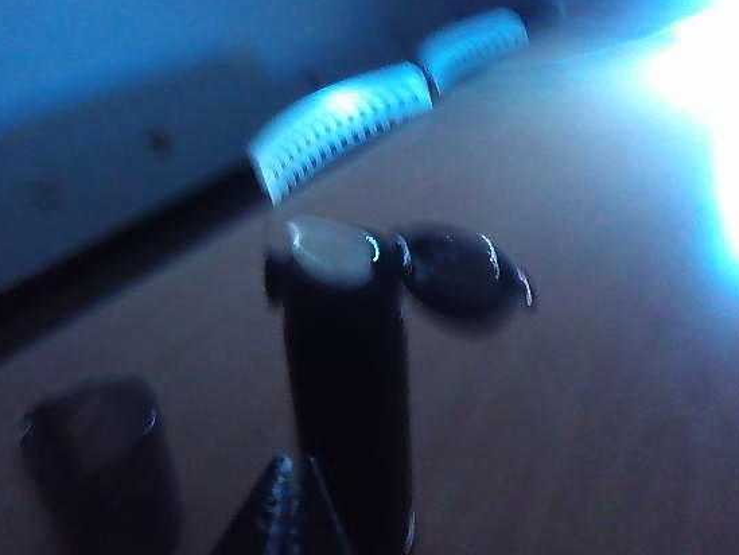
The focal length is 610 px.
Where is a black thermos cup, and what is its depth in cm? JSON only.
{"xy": [334, 282], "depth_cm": 27.5}
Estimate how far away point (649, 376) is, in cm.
48.2
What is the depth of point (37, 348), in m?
0.612
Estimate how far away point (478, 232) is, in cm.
71.5
